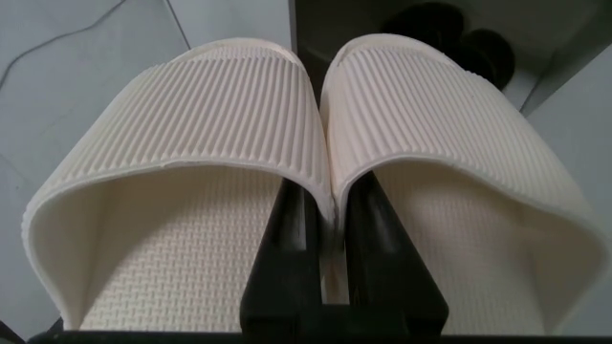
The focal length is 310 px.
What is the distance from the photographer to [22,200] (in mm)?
735

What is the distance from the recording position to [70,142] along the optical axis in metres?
0.788

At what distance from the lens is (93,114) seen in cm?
82.7

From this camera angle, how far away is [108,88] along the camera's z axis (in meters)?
0.862

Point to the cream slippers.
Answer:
(220, 114)
